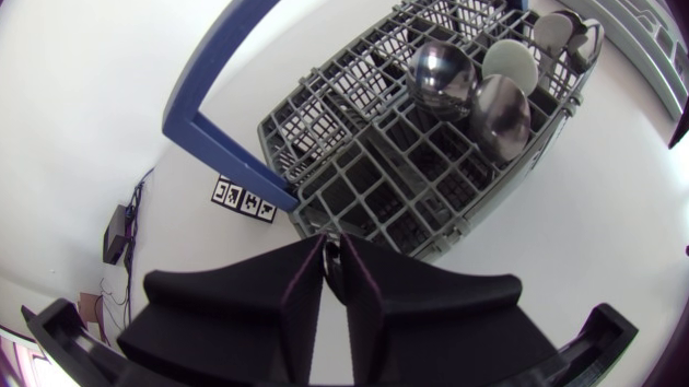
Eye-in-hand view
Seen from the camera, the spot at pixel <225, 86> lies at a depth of 19.2 inches.
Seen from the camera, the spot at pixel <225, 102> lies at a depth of 18.1 inches.
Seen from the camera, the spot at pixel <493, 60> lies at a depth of 2.8 inches.
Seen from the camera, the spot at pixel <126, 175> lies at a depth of 20.9 inches.
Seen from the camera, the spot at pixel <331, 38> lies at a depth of 14.5 inches.
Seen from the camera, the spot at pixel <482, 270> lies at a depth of 7.3 inches.
